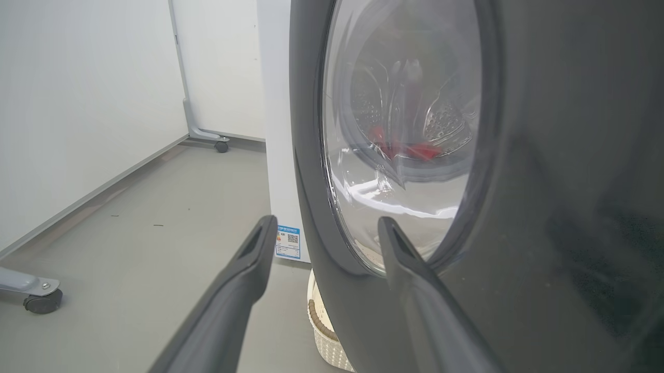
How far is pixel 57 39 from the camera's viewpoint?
1.876 ft

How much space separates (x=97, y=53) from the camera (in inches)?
26.33

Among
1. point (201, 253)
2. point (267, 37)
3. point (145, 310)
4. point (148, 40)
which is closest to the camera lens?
point (267, 37)

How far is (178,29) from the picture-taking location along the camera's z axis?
864 mm

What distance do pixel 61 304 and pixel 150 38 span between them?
78.2 cm

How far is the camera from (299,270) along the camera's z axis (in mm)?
603

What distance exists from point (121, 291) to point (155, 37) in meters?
0.779

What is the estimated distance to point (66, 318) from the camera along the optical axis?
0.453 meters

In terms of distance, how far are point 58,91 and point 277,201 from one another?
65.2cm

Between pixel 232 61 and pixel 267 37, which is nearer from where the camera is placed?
pixel 267 37

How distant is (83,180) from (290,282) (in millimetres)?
715

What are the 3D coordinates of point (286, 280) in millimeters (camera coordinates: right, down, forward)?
(-103, 225, 578)

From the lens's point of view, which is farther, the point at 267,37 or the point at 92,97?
the point at 92,97

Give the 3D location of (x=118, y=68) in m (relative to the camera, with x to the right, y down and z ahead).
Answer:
(-0.640, -0.338, 0.734)

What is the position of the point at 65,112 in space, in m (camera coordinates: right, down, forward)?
(-0.705, -0.182, 0.637)

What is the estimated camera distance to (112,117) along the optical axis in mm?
763

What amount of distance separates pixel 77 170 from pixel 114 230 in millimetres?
242

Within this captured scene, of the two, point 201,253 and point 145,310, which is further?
point 201,253

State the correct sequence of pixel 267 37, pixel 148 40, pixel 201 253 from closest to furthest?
pixel 267 37
pixel 201 253
pixel 148 40

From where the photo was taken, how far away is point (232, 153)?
107.3 cm

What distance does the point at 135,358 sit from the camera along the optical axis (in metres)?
0.411

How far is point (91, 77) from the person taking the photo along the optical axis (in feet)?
2.203

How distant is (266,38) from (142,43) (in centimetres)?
69.2
